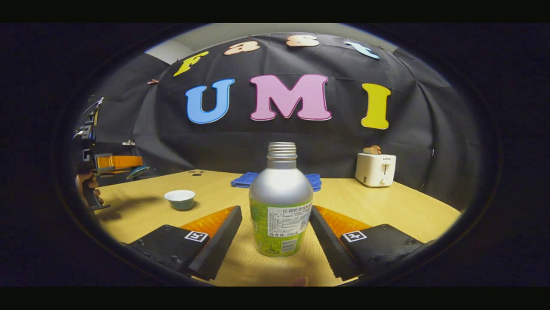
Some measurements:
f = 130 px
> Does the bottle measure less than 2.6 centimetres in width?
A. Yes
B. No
B. No
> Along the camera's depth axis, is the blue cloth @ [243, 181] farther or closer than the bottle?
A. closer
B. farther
B. farther
